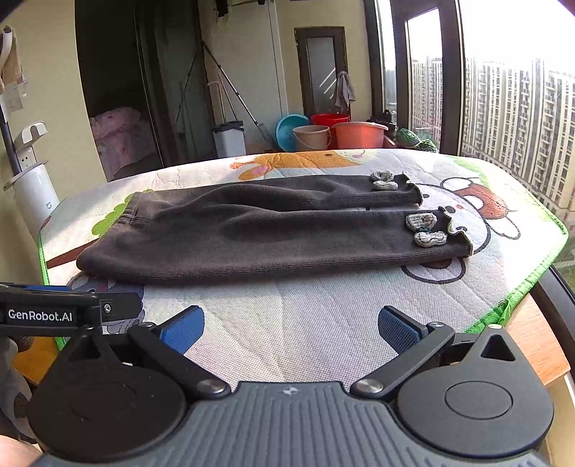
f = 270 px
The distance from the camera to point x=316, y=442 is 4.0 cm.
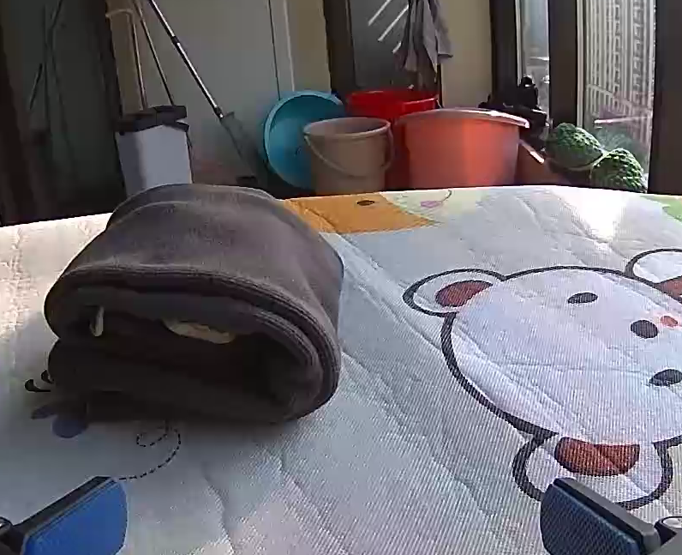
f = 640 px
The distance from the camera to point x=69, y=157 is 232.0 cm.
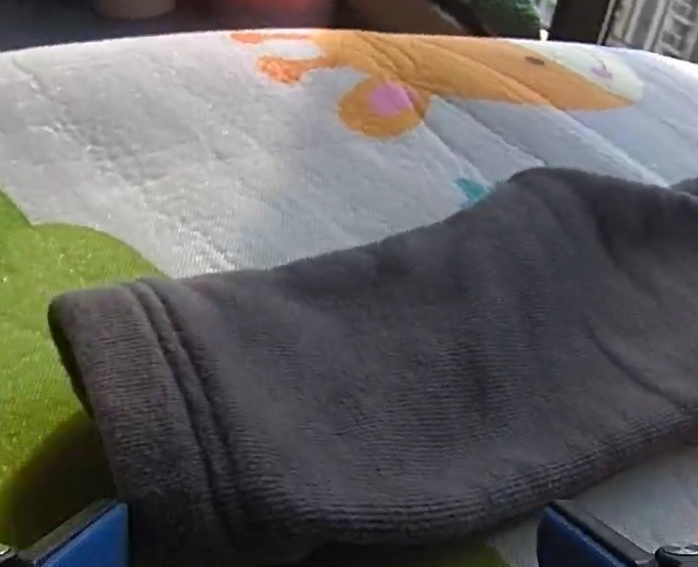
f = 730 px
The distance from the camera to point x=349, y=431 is 18.4 cm.
